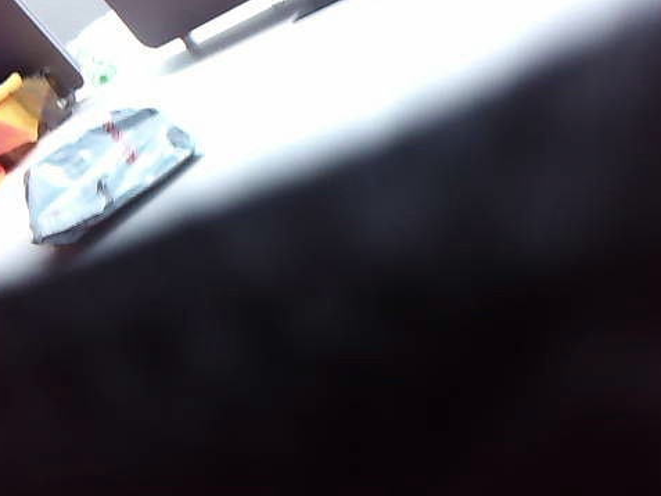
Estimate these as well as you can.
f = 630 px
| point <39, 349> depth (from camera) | 64.0 cm. |
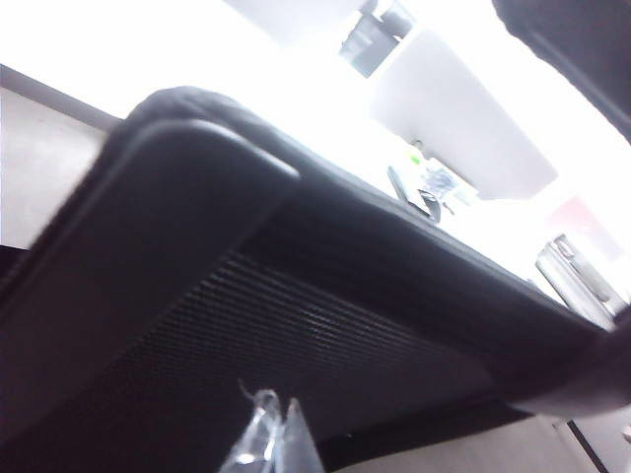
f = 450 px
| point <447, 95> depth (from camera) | 150.2 cm. |
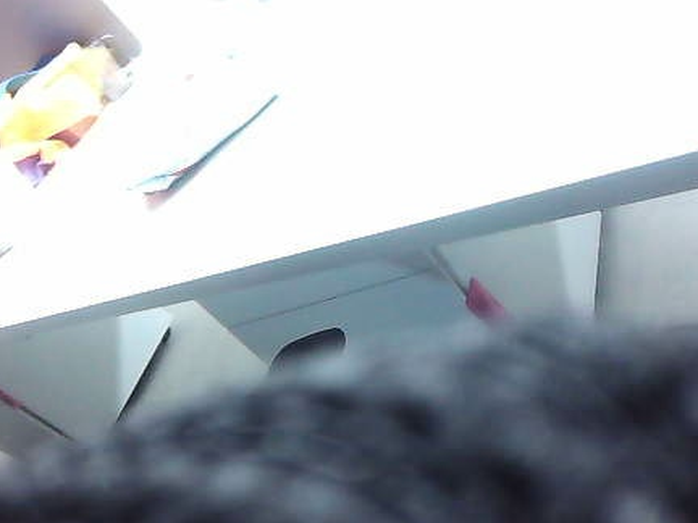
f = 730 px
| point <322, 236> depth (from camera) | 54.0 cm. |
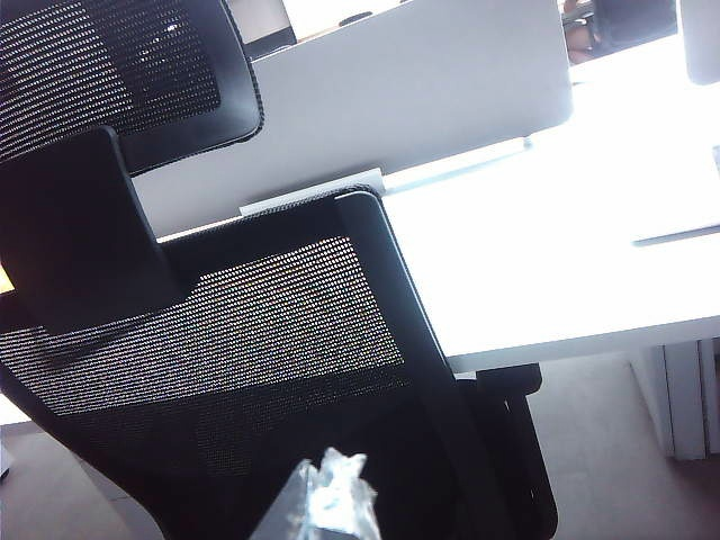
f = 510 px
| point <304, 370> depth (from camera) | 48.8 cm. |
